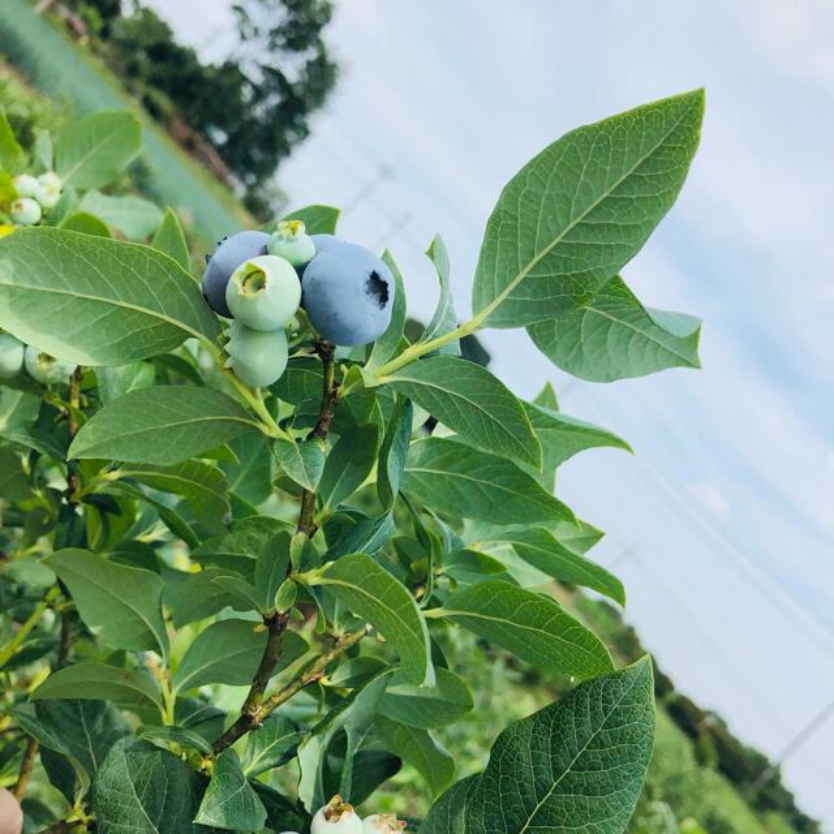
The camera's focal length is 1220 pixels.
To fit around the unripe green berry at (x=263, y=292), the fingers should spread 0.4 inches.
Tip to tip, the green leaf at (x=584, y=210) measures about 1.9 inches.
The real width of the green leaf at (x=584, y=210) is roughly 0.8 inches.
The physical width of the ripe blue blueberry at (x=348, y=293) comes out to 0.6 inches.
